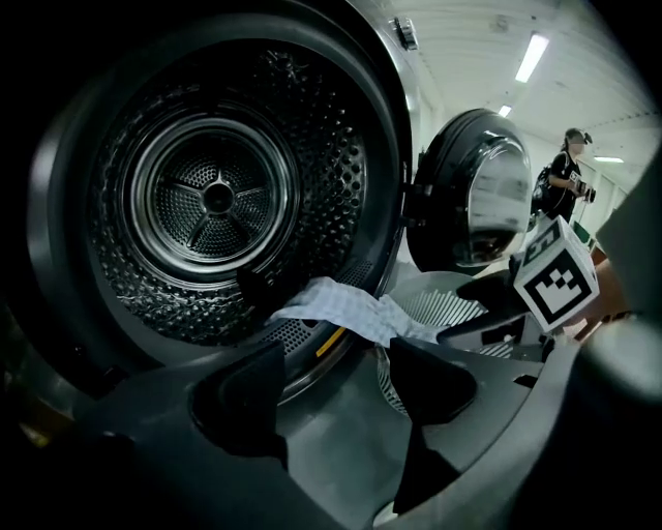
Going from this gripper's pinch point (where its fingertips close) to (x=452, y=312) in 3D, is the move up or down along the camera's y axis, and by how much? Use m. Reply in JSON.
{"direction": "down", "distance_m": 0.089}

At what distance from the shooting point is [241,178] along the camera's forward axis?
0.43m

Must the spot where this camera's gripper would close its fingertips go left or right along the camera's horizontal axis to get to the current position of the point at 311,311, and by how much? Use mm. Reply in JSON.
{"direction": "left", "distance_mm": 47}

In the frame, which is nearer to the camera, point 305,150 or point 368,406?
point 368,406

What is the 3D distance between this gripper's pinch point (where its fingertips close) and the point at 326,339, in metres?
0.16

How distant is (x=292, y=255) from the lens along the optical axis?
610mm

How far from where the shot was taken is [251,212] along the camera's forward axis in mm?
501

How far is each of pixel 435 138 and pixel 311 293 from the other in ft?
1.19

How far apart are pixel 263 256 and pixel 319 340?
0.44 m

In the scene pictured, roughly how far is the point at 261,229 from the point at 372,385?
0.65 m

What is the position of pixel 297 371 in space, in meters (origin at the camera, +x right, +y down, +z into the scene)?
(-0.061, 0.166, 0.212)

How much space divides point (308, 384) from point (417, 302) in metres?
0.33

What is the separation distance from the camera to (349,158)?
36.9 centimetres

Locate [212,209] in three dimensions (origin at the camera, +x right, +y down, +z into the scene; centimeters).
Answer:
(-38.3, -16.9, 39.7)

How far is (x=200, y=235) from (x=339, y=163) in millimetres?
476

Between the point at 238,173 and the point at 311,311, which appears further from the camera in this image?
the point at 238,173

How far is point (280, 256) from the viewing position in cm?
61.0

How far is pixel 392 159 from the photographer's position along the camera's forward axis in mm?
214

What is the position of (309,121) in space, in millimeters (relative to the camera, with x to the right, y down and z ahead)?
(-73, -391, 338)

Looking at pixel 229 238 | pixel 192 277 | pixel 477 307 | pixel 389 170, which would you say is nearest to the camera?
pixel 389 170

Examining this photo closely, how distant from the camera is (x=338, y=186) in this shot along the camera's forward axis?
0.44 meters

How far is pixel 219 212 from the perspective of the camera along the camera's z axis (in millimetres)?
417

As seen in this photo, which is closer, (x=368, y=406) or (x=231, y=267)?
(x=368, y=406)

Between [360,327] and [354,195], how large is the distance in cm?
34.3

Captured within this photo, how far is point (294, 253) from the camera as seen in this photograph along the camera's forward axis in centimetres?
60.9

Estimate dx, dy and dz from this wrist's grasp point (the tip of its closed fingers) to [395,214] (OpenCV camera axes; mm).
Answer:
(108, -150, 179)

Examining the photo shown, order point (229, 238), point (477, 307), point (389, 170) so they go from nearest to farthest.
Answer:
point (389, 170) → point (477, 307) → point (229, 238)
